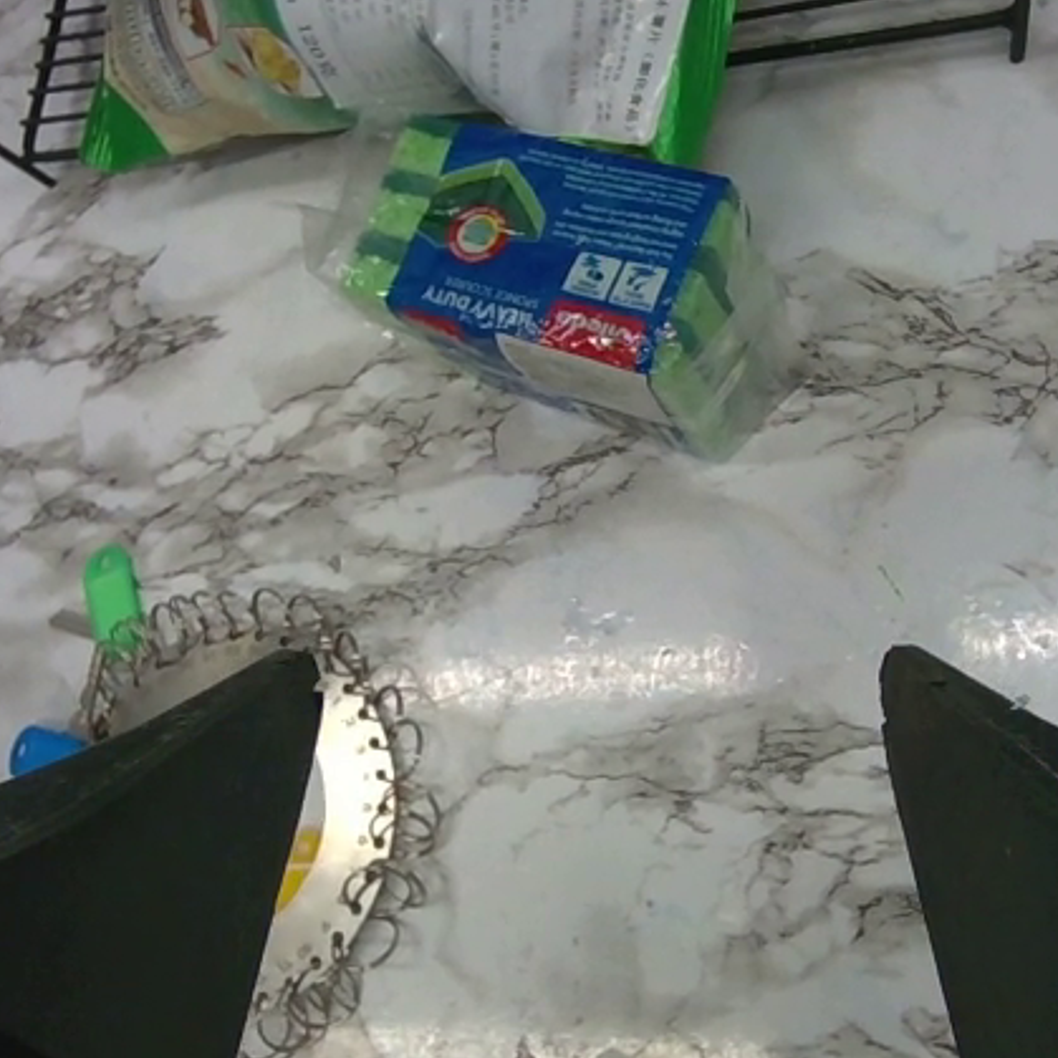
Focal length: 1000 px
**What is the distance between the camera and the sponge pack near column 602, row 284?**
about 27.8 centimetres

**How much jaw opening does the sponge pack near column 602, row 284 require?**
about 7.7 centimetres

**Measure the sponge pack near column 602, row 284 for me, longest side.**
about 13.7 centimetres

